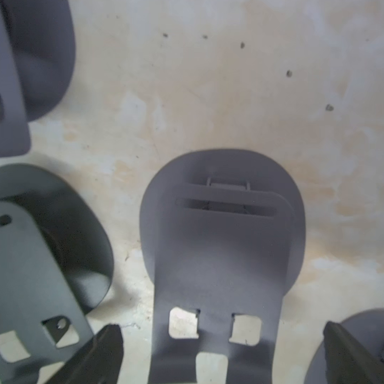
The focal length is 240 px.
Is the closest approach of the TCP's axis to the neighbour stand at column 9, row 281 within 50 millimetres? No.
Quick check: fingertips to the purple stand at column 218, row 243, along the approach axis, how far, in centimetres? Approximately 2.1 centimetres.
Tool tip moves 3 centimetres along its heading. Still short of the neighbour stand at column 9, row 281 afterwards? No.
